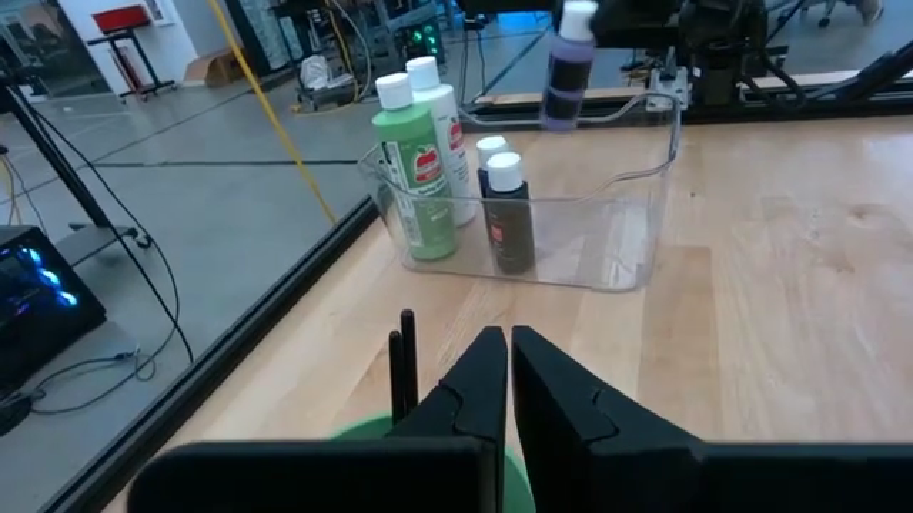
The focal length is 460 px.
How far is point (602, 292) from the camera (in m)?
0.37
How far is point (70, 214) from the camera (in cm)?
289.7
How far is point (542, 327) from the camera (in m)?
0.35
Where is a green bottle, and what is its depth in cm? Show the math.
Location: (404, 123)
Edge pixels: (389, 74), (441, 257)
Size in pixels = √((441 − 389)² + (257 − 74)²) = 190 px
Real size ≈ 15.6 cm
Depth = focal length × real size ÷ size in pixels = 460 × 15.6 ÷ 190 = 37.8 cm
